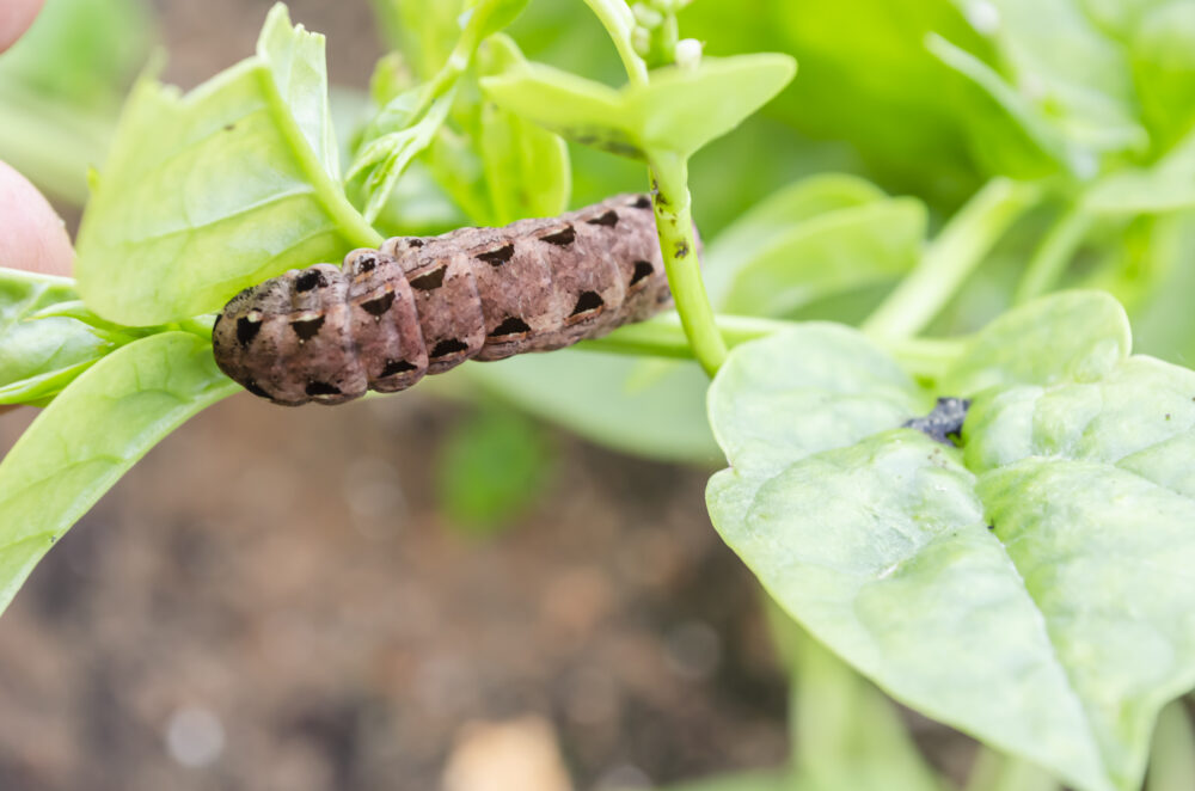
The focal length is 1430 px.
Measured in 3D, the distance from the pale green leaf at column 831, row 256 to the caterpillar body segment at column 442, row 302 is 5 centimetres.
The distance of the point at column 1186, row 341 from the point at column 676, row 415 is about 7 centimetres.
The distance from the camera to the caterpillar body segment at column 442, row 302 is 12 centimetres.
